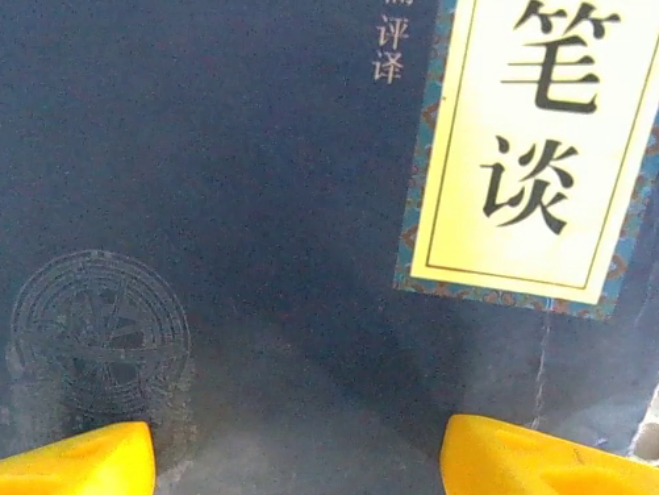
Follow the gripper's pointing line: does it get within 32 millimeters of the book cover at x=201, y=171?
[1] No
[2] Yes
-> 1
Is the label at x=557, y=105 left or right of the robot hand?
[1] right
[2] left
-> 1
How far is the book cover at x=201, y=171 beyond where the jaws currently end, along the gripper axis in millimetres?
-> 11 millimeters
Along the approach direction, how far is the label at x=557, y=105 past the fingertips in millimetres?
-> 10 millimeters
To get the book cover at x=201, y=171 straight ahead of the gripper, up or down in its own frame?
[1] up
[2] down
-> 1
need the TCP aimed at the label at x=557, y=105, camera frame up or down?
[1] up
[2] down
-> 1
